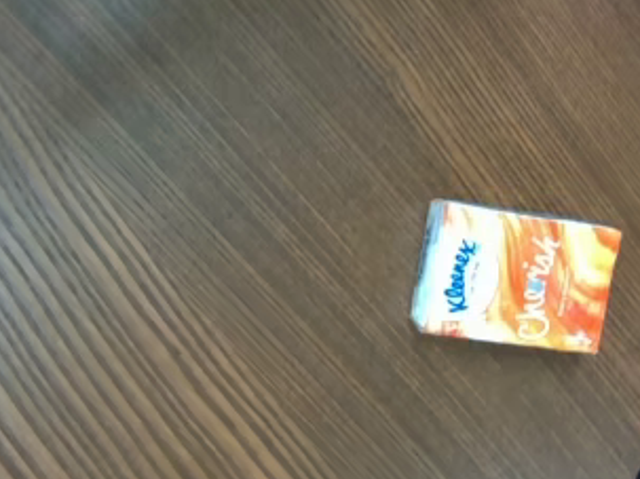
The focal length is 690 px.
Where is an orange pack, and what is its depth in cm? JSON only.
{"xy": [516, 269], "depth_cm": 26.4}
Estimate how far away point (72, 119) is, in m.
0.28
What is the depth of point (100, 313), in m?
0.28
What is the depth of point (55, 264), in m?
0.28
